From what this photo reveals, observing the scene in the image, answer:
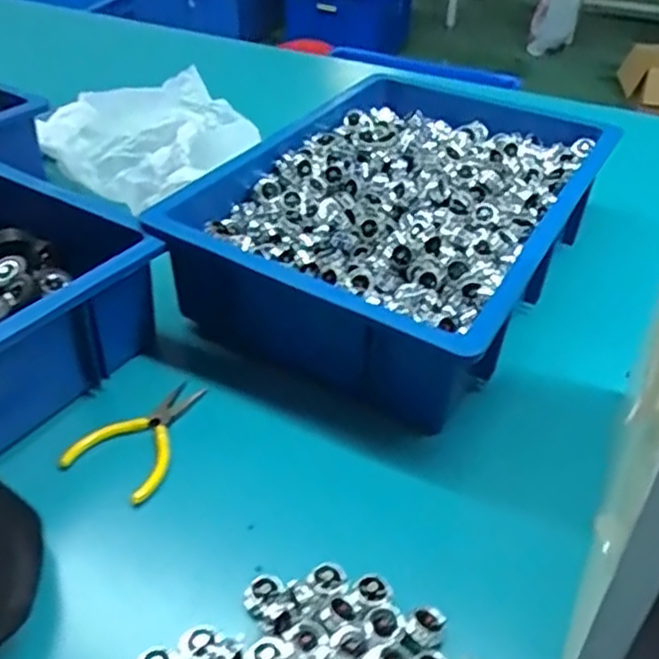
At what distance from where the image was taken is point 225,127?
98.9 cm

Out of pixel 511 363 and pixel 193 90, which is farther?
pixel 193 90

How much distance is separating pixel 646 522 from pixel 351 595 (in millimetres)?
210

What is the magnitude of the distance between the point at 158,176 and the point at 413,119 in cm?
30.1

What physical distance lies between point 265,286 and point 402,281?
0.134 meters

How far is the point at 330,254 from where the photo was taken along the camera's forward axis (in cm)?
65.5

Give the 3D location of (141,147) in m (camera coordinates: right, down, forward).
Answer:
(-0.232, -0.224, 0.864)

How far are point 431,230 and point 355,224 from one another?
73 mm

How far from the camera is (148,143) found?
86.5 centimetres

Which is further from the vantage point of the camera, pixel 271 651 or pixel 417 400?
pixel 417 400

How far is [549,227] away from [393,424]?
0.217 meters

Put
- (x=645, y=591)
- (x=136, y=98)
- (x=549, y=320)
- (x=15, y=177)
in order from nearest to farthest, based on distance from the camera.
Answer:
(x=645, y=591) < (x=15, y=177) < (x=549, y=320) < (x=136, y=98)

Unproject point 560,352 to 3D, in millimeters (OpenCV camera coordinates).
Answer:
(227, 22, 690)

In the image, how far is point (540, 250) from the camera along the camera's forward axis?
0.583 meters

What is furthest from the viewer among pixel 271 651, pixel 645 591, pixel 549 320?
pixel 549 320

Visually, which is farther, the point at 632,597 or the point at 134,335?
the point at 134,335

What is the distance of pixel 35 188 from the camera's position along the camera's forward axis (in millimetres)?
646

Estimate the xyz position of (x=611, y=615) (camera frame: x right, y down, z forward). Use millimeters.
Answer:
(135, 137, 337)

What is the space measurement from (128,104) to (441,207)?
22.42 inches

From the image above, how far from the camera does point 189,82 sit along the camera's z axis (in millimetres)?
1085

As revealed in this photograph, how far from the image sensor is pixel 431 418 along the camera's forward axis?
1.893 feet

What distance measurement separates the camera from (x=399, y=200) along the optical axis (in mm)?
686

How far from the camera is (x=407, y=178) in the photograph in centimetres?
69.7
